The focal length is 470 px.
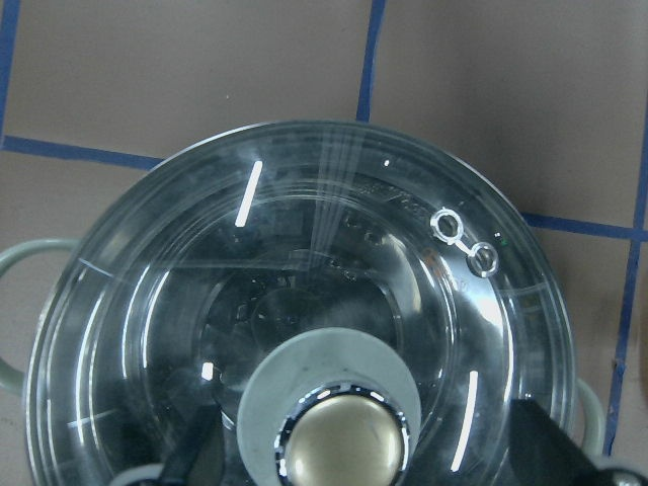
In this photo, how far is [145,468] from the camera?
0.718 ft

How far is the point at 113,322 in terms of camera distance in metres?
0.210

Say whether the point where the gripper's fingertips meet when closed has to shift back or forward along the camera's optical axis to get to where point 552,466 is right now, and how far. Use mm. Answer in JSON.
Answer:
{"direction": "back", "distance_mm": 43}

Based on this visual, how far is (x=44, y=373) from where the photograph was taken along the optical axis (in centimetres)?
19.1

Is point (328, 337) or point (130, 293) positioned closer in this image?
point (328, 337)

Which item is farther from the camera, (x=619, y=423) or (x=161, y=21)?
(x=619, y=423)

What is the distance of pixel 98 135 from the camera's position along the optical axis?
316 millimetres

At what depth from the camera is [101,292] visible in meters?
0.203

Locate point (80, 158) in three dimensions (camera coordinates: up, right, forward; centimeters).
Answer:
(5.6, -16.7, 31.5)

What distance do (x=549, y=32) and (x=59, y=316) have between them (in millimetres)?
384

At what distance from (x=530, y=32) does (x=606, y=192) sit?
14.0 centimetres

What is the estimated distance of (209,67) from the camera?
326mm

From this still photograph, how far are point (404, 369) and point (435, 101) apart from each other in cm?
23.7

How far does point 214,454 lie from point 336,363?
0.048 m

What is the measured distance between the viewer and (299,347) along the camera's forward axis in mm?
168

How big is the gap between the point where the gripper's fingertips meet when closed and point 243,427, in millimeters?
44

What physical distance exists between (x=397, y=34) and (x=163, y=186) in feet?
0.752

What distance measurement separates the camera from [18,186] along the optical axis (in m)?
0.310

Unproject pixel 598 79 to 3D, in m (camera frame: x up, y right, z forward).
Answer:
(0.130, 0.215, 0.371)

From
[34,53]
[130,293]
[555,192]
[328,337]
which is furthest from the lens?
[555,192]

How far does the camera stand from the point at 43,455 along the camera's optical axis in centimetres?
18.8

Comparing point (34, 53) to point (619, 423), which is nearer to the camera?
point (34, 53)

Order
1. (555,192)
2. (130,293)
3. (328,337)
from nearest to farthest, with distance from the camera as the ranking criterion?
(328,337) < (130,293) < (555,192)

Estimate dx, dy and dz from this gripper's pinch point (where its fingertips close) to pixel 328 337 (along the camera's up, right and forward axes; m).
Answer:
(0.024, -0.012, 0.008)

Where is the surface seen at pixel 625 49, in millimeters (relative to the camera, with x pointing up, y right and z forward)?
(155, 238, 374)

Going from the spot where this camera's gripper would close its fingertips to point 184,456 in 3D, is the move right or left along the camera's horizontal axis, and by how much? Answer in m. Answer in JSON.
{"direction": "left", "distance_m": 0.047}

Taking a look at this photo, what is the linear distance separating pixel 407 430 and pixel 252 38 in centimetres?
28.2
